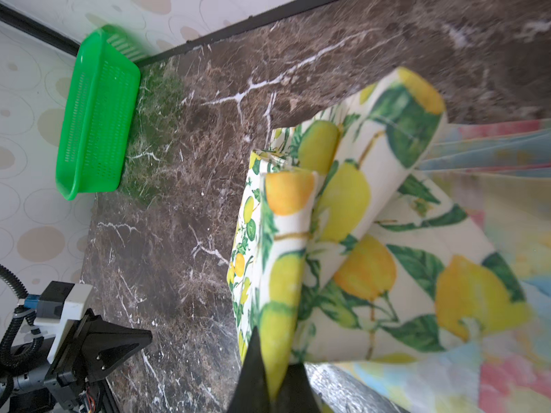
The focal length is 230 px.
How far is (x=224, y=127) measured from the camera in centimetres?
35.5

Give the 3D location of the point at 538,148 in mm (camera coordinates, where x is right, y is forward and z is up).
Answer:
(168, 149, 35)

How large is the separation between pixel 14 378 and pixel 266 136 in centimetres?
42.5

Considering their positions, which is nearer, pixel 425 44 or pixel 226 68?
pixel 425 44

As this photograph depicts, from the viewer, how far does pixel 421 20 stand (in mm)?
200

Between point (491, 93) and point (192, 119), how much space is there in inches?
15.68

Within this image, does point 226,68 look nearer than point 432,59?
No

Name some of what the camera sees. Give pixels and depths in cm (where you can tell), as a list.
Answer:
- green mesh basket (96, 114)
- pastel skirt (532, 214): 13.4 cm

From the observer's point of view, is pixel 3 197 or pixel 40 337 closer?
pixel 40 337

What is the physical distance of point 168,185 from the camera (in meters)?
0.443

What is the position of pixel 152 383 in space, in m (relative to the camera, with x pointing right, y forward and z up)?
(-0.219, 0.410, -0.294)

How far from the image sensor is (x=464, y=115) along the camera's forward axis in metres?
0.175

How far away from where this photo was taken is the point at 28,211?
0.666 metres

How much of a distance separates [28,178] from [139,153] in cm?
40.1

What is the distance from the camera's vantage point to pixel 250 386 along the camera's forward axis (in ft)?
0.207

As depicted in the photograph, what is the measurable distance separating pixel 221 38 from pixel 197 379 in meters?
0.502

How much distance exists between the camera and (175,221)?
41.5 cm

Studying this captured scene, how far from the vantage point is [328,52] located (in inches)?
10.01
